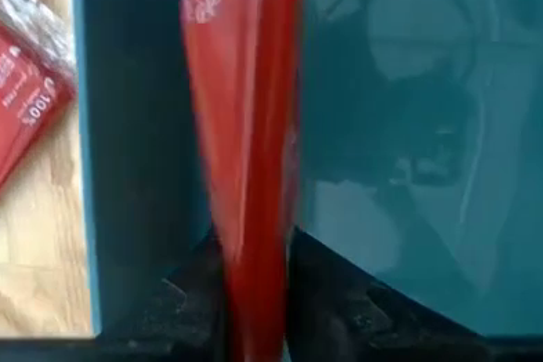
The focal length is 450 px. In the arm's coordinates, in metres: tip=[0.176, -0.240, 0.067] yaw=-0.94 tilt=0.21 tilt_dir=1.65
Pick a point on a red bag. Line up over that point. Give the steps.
Red bag: at (245, 133)
Where the gripper would land: (256, 244)
Error right in the picture ≈ 0.001 m
Error up in the picture ≈ 0.033 m
Picture right, in the arm's axes = (cos(yaw), sin(yaw)) = (cos(-0.94), sin(-0.94)) = (0.590, -0.808)
Picture up, in the arm's axes = (-sin(yaw), cos(yaw)) = (0.808, 0.590)
Move = error right × picture right + error up × picture up = 0.001 × (0.590, -0.808) + 0.033 × (0.808, 0.590) = (0.027, 0.019) m
Target = tip + move = (0.176, -0.240) + (0.027, 0.019) = (0.203, -0.221) m
Distance to move = √(0.027² + 0.019²) = 0.033 m
Lined up before the move (within 0.02 m)? 0.033 ≥ 0.02, so no
